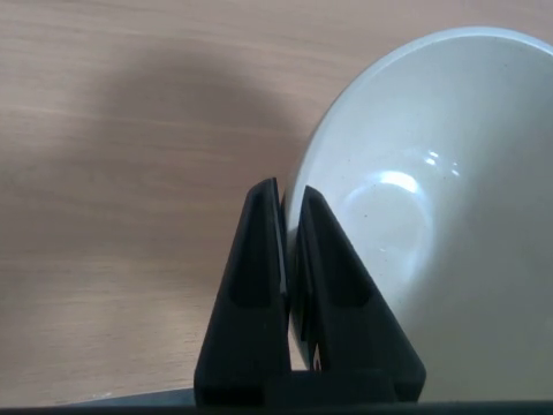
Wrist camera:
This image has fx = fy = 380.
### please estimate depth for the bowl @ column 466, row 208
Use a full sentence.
The picture puts the bowl @ column 466, row 208 at a depth of 17.8 cm.

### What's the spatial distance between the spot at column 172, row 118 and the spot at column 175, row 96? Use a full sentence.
The distance from the spot at column 172, row 118 to the spot at column 175, row 96 is 1.5 cm.

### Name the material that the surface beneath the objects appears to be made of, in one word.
Wood

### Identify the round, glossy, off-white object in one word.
Bowl

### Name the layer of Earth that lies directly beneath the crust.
The mantle

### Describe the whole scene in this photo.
A black two-fingered gripper reaches in from the bottom of the view, with its fingers on either side of the rim of a glossy, off-white bowl. The bowl sits on a light wood-grain surface and is cut off by the right edge of the photo. Soft shadows fall across the surface, and bright reflections shine inside the bowl.

